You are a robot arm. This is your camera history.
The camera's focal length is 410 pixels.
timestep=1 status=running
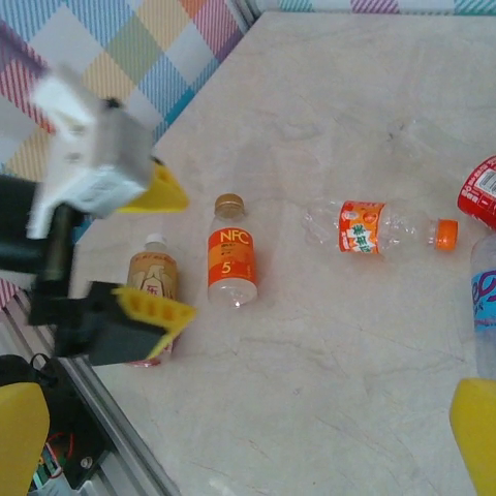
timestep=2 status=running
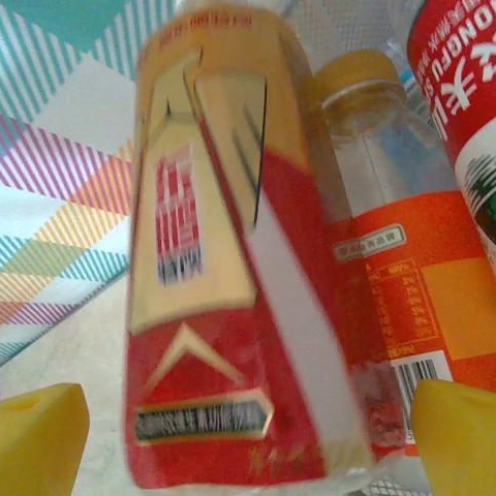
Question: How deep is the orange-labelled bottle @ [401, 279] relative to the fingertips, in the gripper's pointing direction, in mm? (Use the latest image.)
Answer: 42 millimetres

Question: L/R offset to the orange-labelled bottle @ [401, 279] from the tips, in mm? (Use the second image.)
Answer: 48 millimetres right

